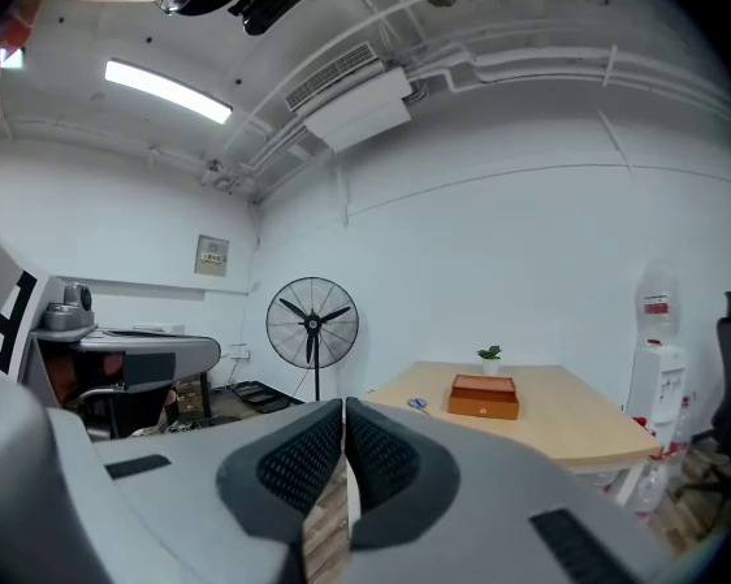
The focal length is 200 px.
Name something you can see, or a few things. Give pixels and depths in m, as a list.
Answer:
- container (483, 397): 0.571 m
- scissors (416, 406): 0.639 m

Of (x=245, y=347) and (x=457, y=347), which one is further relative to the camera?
(x=245, y=347)

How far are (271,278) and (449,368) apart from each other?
7.293 feet

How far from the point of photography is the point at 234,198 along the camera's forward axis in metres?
2.36

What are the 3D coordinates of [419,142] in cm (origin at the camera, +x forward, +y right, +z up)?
(156.2, 52.0, 138.0)

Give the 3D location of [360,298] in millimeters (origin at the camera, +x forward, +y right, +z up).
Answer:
(1679, -38, -56)

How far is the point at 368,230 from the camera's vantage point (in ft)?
5.62

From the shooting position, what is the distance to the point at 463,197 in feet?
4.40

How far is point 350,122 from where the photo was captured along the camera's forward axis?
4.721 feet

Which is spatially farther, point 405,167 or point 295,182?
point 295,182

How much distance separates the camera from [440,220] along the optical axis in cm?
141.6

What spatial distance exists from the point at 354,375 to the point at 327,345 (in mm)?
379

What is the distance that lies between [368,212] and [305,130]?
45.62 inches

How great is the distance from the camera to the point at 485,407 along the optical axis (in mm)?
525

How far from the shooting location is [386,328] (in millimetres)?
1532

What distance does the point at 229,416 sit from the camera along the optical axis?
1361 millimetres

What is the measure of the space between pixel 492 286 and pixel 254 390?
9.000 feet

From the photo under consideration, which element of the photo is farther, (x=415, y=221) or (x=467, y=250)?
(x=415, y=221)
